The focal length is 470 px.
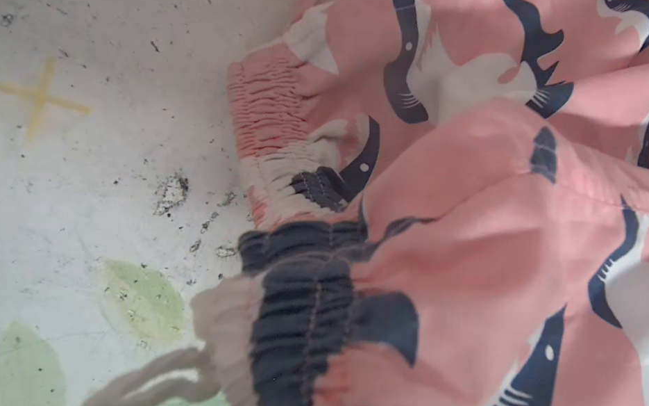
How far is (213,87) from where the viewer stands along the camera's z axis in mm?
223

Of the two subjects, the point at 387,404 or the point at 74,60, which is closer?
the point at 387,404

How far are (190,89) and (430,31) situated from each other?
0.119 meters

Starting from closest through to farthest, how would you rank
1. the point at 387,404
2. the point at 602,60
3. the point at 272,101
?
the point at 387,404
the point at 272,101
the point at 602,60

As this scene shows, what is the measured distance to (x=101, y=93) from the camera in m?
0.212

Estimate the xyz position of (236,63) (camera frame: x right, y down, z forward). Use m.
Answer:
(-0.038, -0.059, 0.218)

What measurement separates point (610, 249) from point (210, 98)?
18.5 centimetres

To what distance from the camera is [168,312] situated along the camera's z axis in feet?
0.747

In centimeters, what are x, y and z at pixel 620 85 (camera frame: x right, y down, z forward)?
(16.8, -6.2, 23.7)

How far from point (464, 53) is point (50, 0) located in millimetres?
186

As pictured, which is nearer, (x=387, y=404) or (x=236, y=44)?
(x=387, y=404)

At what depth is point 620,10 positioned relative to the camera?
0.876ft

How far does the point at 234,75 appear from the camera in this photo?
0.214 meters

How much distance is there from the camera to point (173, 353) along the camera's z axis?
0.223 meters

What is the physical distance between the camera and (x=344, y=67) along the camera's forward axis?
0.215 metres

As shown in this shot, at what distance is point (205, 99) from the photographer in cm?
22.3

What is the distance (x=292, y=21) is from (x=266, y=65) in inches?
1.19

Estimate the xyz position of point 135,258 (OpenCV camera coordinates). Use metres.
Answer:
(-0.079, 0.022, 0.222)

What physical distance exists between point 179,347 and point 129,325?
0.076 feet

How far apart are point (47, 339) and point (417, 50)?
0.200 metres

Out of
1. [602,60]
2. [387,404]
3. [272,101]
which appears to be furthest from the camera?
[602,60]

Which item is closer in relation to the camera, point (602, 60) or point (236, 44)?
point (236, 44)

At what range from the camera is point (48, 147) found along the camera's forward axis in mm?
209
